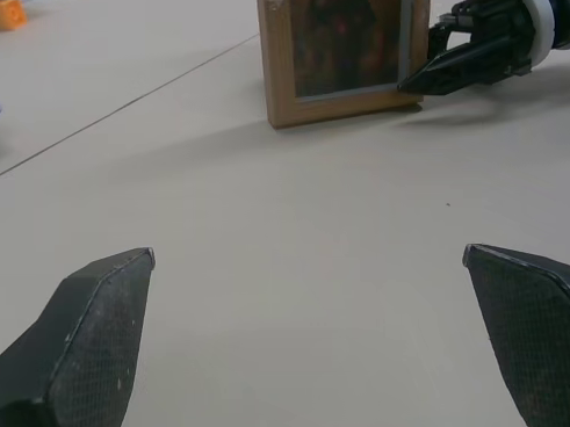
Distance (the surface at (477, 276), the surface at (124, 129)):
277 mm
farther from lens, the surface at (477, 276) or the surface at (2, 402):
The surface at (477, 276)
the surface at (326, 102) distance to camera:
312 mm
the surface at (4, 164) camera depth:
284 mm
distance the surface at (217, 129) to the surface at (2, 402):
275 mm
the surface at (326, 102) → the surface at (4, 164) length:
215 mm
